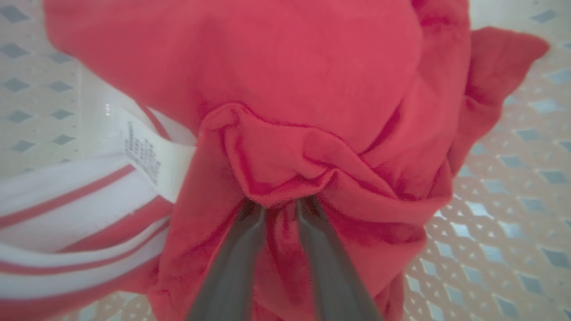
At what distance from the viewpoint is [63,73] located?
0.11 m

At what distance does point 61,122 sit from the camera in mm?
116

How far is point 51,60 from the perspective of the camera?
0.341ft

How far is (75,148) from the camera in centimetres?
12.4

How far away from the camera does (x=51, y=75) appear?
0.11m

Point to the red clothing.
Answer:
[312, 88]

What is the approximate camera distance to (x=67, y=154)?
121 millimetres

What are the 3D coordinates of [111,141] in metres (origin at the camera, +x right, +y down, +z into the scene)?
(-0.110, -0.018, 0.133)

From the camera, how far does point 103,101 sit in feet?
0.41

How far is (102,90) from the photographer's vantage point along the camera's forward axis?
0.12m
